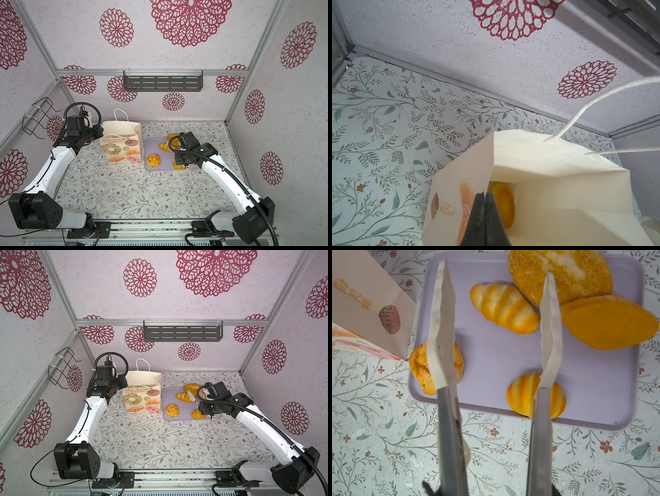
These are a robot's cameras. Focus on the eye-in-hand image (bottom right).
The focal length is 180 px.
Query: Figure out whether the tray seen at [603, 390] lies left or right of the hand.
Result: Right.
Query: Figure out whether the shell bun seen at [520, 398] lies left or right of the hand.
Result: Right.
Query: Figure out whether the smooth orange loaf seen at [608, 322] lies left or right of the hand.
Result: Right.
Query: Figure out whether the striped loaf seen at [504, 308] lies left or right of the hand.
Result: Right.
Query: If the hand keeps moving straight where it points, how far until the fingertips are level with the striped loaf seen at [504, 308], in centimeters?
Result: 24.9 cm.
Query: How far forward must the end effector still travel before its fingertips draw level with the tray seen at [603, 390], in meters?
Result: 0.194 m.
